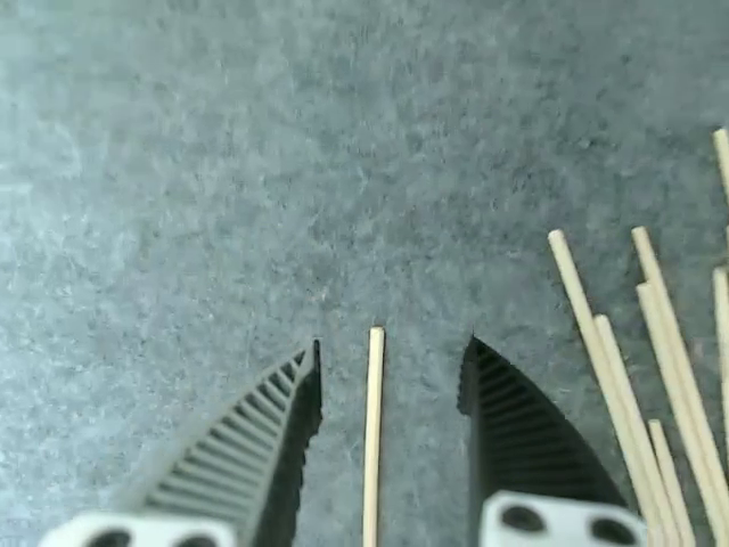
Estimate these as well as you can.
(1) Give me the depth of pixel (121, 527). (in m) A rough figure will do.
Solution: It's roughly 0.07 m from the lens.
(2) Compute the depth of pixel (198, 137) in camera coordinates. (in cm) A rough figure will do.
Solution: The depth is 21 cm.
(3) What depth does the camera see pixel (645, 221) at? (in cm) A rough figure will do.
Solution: It's 21 cm away.
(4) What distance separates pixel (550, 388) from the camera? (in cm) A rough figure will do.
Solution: About 21 cm.
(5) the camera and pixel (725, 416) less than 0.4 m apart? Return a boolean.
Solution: True
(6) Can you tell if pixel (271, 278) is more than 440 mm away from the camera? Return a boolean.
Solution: False
